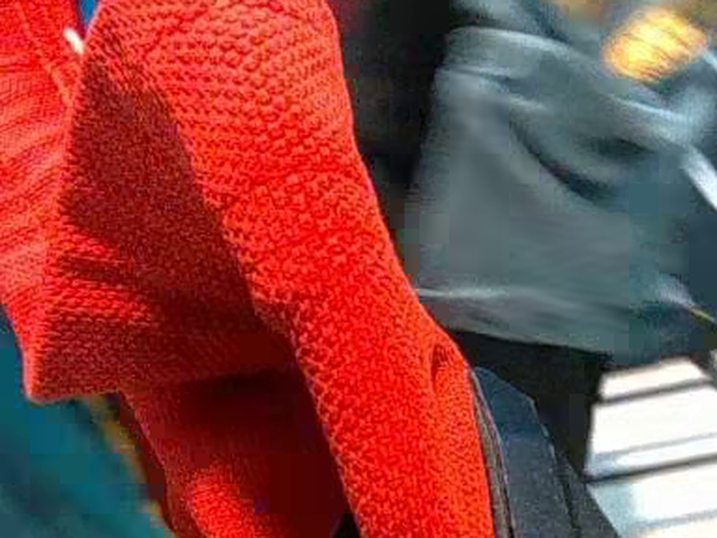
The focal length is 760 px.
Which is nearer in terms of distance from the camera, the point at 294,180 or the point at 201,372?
the point at 294,180

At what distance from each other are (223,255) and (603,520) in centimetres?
4.7

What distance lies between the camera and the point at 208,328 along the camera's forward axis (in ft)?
0.286

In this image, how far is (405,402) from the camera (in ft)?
0.202

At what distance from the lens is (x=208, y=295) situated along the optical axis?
0.266 feet

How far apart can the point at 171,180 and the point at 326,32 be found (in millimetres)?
20

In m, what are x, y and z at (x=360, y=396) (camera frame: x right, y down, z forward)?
(0.000, 0.010, 0.061)

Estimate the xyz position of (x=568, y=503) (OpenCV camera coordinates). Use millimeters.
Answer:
(21, 23, 73)

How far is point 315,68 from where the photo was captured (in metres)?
0.064

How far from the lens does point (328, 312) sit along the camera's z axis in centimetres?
6.1

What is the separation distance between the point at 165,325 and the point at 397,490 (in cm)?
3.7

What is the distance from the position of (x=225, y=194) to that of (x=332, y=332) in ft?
0.047

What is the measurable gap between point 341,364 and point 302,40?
2.7 cm

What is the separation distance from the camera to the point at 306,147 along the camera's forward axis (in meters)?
0.062

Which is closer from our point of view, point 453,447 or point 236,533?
point 453,447

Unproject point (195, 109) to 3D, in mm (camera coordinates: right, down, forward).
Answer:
(-13, -13, 63)

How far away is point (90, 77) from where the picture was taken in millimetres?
71

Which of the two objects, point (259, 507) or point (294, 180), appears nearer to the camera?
point (294, 180)

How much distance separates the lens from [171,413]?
100 millimetres

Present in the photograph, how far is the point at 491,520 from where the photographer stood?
0.067 meters

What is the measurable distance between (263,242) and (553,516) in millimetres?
37
